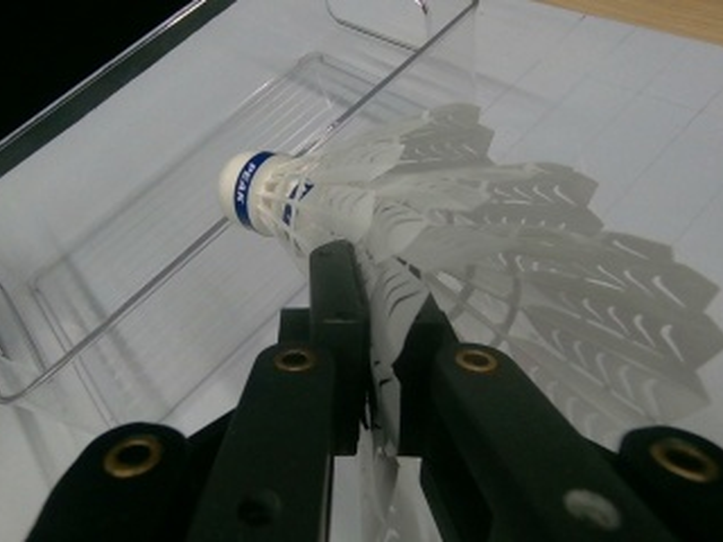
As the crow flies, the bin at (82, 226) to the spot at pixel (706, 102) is 36.9 cm.
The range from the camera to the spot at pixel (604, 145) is 26.2 cm.
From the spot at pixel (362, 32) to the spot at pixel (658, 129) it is 20.8 cm.
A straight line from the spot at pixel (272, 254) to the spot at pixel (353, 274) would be 17.5 cm long.
